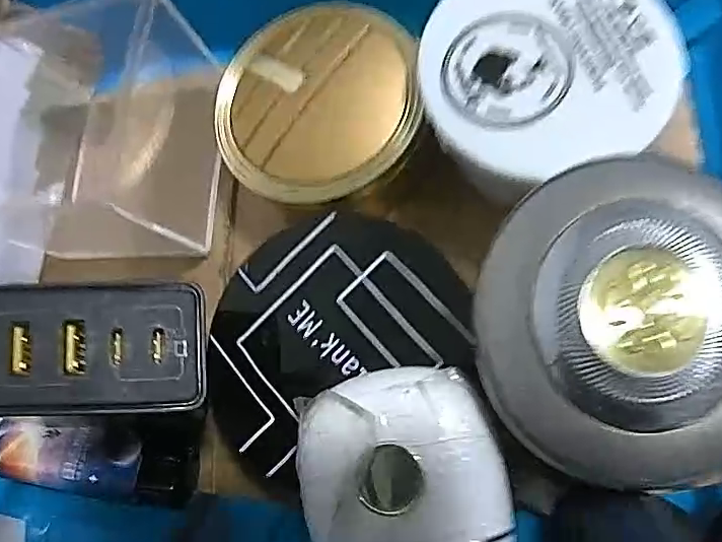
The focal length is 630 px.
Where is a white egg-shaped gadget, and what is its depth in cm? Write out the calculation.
Position in the image: (404, 492)
Edge pixels: (305, 515), (504, 467)
Span in the image = sqrt((504 - 305)^2 + (515 - 467)^2) = 205 px
Real span: about 4.4 cm
Depth = focal length * real span / span in the image = 630 * 4.4 / 205 = 13.5 cm
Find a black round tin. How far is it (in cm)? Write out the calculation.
Position in the image: (328, 330)
Edge pixels: (212, 411), (447, 262)
Span in the image = sqrt((447 - 212)^2 + (411 - 262)^2) = 278 px
Real span: about 7.3 cm
Depth = focal length * real span / span in the image = 630 * 7.3 / 278 = 16.5 cm
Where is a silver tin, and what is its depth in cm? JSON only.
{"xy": [637, 320], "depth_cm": 11.3}
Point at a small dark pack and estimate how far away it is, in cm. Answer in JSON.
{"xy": [74, 452], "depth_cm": 17.0}
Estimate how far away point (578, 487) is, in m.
0.142
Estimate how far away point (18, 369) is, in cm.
12.3
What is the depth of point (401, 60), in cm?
16.0
